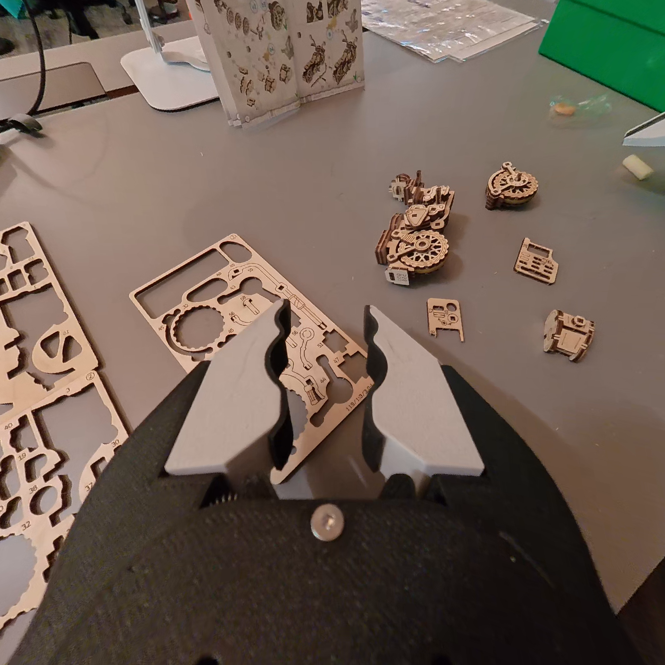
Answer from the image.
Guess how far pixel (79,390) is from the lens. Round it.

The depth is 17 centimeters.

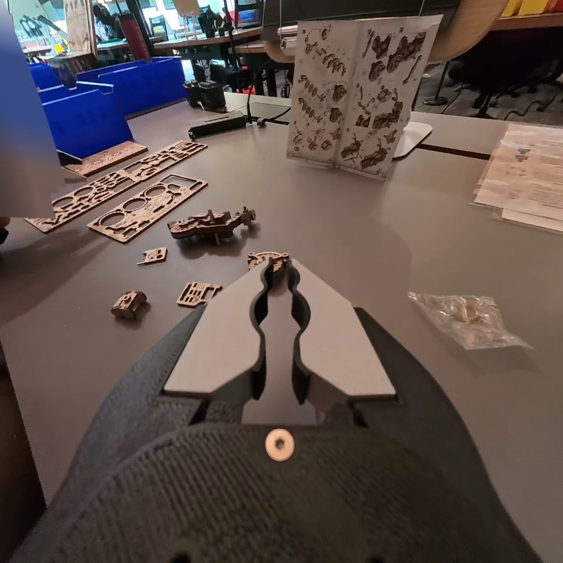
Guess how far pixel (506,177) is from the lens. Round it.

The depth is 31 centimeters.

